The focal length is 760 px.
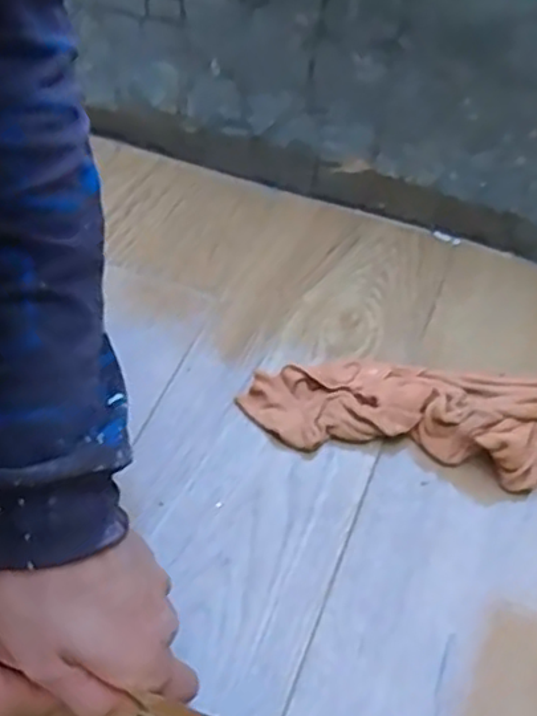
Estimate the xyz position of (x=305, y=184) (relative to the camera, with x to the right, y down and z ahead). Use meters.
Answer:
(0.029, -0.144, 0.669)

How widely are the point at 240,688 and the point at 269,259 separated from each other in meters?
0.343

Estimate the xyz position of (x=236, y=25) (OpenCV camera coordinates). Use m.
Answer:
(-0.026, -0.243, 0.594)

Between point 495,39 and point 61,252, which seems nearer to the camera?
point 61,252

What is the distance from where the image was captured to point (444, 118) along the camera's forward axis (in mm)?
593

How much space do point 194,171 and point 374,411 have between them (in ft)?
0.981

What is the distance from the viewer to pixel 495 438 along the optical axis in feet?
1.608

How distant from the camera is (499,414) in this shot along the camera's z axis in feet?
1.622

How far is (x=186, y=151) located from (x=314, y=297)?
0.191 meters

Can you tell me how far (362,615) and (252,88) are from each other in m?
0.410

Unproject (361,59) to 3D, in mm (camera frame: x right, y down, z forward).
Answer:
(64, -211, 581)

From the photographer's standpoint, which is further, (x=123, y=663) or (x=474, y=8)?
(x=474, y=8)

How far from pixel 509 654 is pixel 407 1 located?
416mm

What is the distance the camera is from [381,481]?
49.9 cm

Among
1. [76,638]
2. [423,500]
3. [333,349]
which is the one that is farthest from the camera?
[333,349]

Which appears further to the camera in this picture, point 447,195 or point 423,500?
point 447,195

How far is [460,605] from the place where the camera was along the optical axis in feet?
1.466

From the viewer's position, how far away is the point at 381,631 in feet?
1.411

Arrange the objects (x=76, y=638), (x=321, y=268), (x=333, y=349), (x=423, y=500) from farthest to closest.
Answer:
(x=321, y=268)
(x=333, y=349)
(x=423, y=500)
(x=76, y=638)

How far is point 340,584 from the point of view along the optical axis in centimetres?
44.6

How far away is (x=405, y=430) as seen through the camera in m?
0.507

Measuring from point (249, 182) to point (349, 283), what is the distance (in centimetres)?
13.8

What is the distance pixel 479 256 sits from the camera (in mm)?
658
